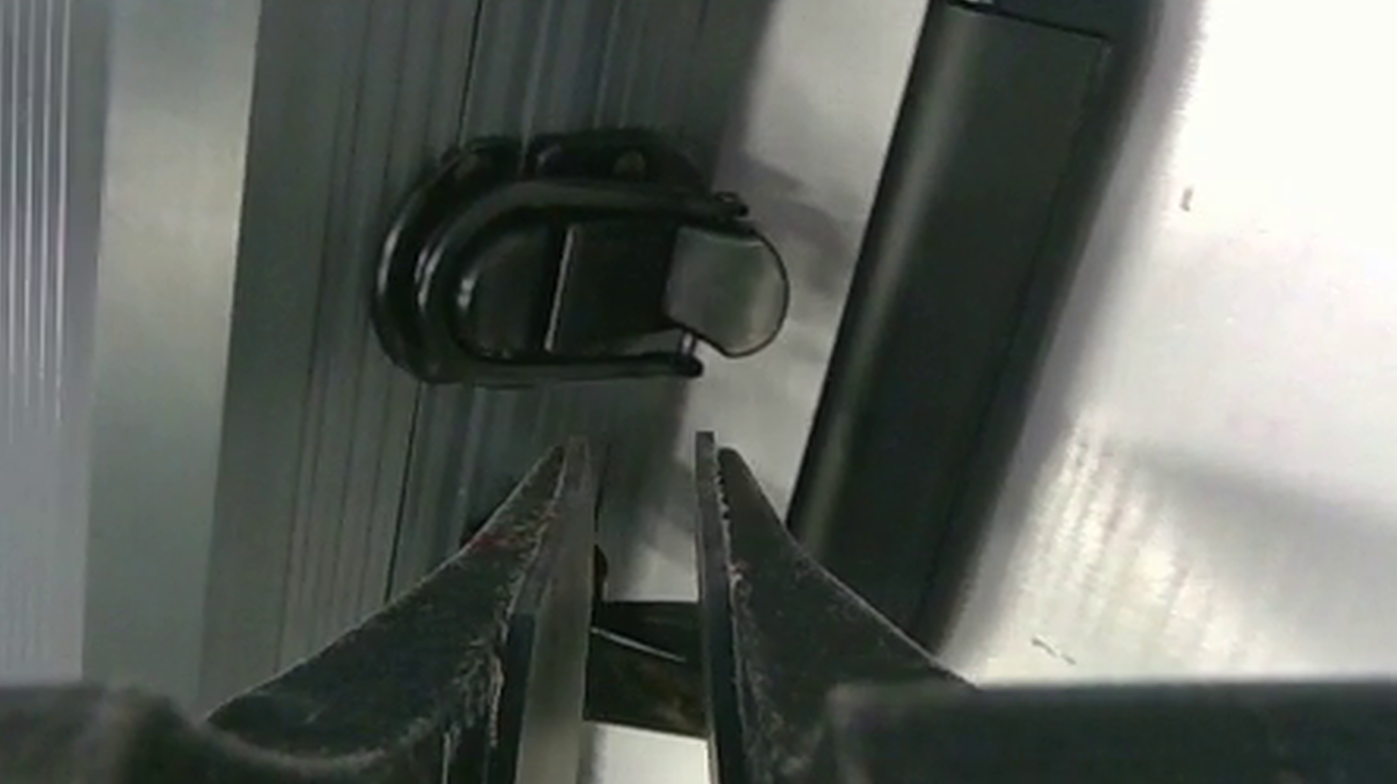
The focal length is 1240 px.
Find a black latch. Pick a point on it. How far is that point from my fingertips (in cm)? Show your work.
Where the fingertips would meet: pixel (643, 476), depth ≈ 14.9 cm
Black latch: pixel (549, 259), depth ≈ 17.5 cm
Ahead = object depth − fingertip depth = 17.5 − 14.9 = 2.6 cm
Right of the fingertips ≈ -1.5 cm
Down from the fingertips ≈ -2.7 cm
Straight-line distance = √(ahead² + right² + down²) = √(2.6² + (-1.5)² + (-2.7)²) = 4.0 cm
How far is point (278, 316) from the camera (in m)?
0.158
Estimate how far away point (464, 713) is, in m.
0.074
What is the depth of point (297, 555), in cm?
17.7
